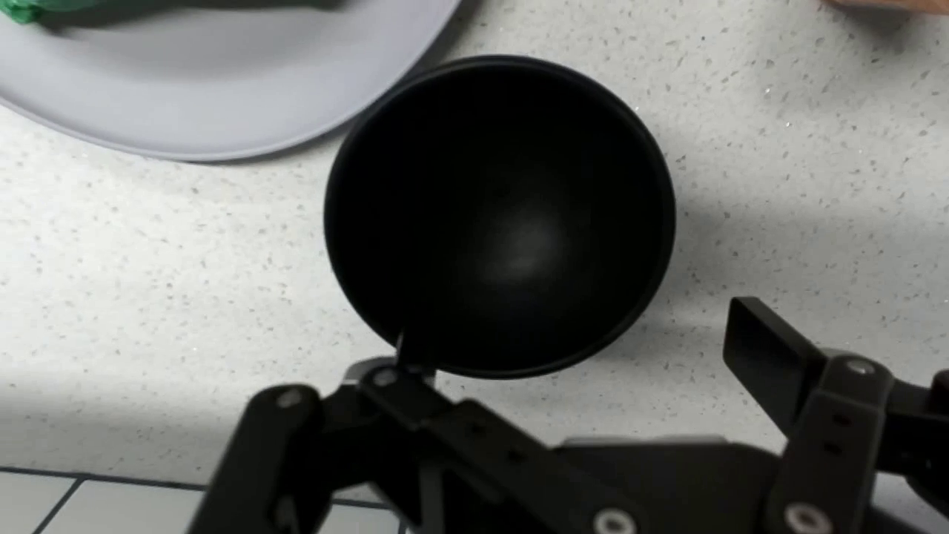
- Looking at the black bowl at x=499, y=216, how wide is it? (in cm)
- 11.6 centimeters
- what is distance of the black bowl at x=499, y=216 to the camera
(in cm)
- 22.5 centimeters
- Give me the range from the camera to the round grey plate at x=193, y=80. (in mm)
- 222 millimeters
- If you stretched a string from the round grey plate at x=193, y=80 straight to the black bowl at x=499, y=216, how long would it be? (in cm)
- 13.7 centimeters
